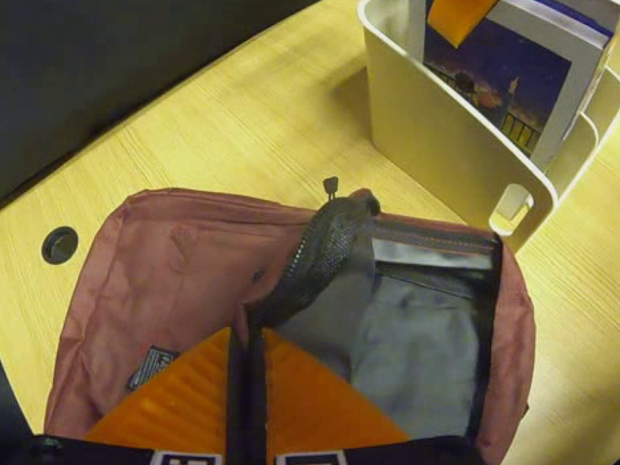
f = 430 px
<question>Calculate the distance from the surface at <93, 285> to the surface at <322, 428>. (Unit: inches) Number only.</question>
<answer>12.8</answer>
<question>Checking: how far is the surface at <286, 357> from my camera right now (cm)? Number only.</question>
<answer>13.2</answer>
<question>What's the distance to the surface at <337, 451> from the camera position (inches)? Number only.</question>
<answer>3.2</answer>
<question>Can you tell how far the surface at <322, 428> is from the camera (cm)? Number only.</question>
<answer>9.6</answer>
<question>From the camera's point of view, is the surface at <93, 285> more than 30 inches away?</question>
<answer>no</answer>
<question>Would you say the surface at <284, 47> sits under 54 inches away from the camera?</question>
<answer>yes</answer>
